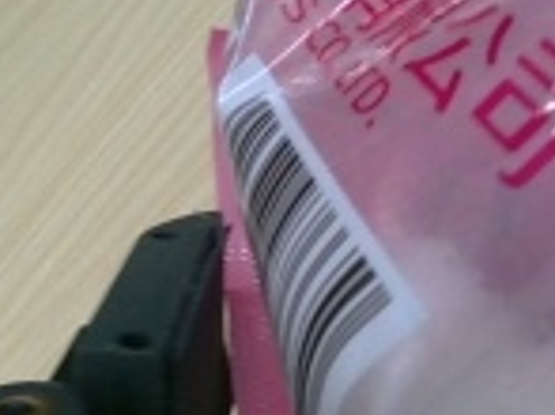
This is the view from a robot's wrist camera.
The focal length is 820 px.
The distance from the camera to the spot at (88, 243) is 9.3in.
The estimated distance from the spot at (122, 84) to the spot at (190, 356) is 8.0in.
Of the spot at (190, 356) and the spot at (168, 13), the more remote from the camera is the spot at (168, 13).
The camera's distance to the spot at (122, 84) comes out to 10.9in.
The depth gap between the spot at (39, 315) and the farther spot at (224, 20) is 1.6in.
